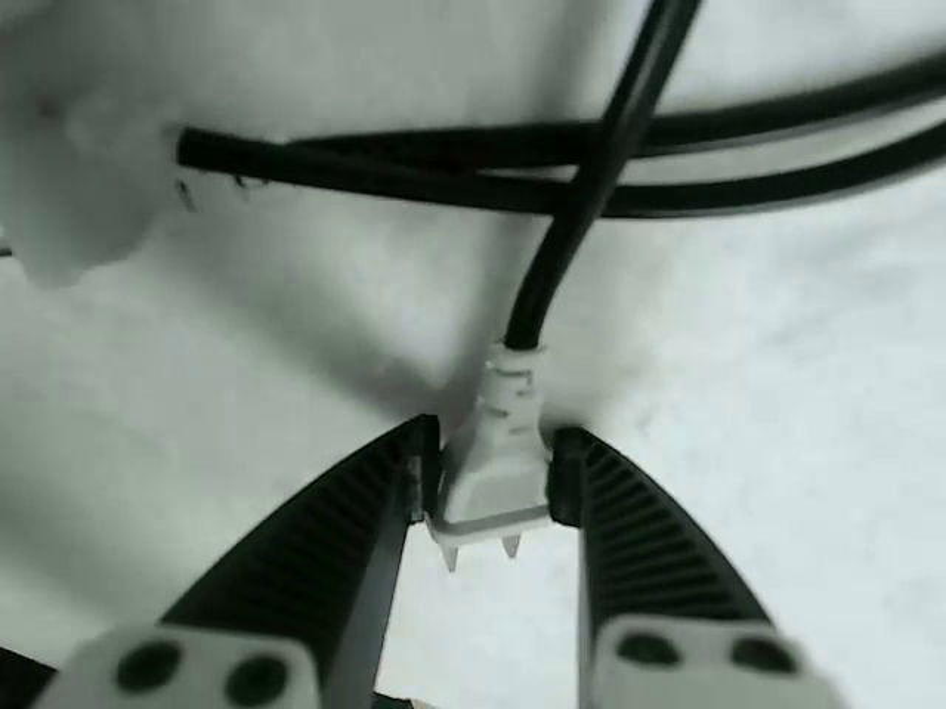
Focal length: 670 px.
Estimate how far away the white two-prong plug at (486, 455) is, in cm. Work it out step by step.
Actual size ≈ 1.8 cm
Edge pixels: (447, 455), (549, 455)
Apparent size = 549 - 447 = 102 px
Depth = focal length · actual size / apparent size = 670 · 1.8 / 102 = 11.8 cm
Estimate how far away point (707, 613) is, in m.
0.083
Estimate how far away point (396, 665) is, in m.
0.190
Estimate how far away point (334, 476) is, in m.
0.110
